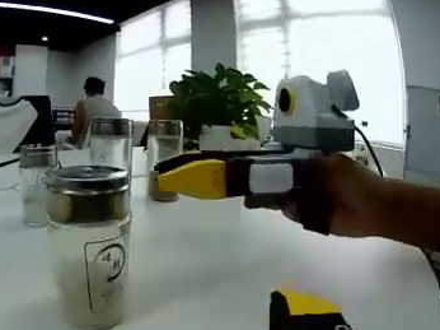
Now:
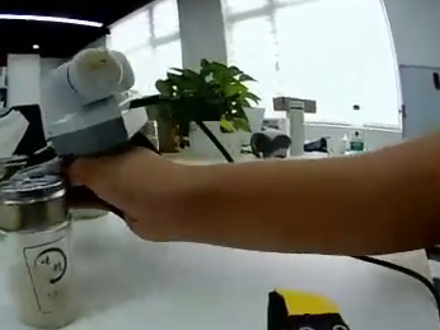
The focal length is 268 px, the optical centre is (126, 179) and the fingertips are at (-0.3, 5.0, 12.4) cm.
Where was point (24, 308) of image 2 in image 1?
[73, 308]
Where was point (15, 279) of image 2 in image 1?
[66, 276]
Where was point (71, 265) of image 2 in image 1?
[127, 263]
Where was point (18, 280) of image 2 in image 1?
[69, 277]
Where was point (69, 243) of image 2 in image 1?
[128, 240]
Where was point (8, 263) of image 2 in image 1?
[58, 257]
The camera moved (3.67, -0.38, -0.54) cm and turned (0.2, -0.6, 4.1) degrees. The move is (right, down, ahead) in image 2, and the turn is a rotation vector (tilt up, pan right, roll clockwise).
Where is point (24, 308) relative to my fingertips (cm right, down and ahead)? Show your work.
In image 1: (73, 308)
Lens distortion: too large to triangulate
Estimated depth: about 13.8 cm
Right of the camera: about -6.1 cm
Down from the camera: about 7.7 cm
From the fingertips = (right, down, depth) - fingertips = (-6.1, 7.7, 13.8) - (-0.3, 5.0, 12.4) = (-5.8, 2.7, 1.4) cm
Between the fingers? no
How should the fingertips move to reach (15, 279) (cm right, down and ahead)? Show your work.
In image 1: (66, 276)
Lens distortion: too large to triangulate
Estimated depth: about 13.4 cm
Right of the camera: about -6.2 cm
Down from the camera: about 5.7 cm
From the fingertips = (right, down, depth) - fingertips = (-6.2, 5.7, 13.4) - (-0.3, 5.0, 12.4) = (-5.9, 0.7, 1.0) cm
Between the fingers? no
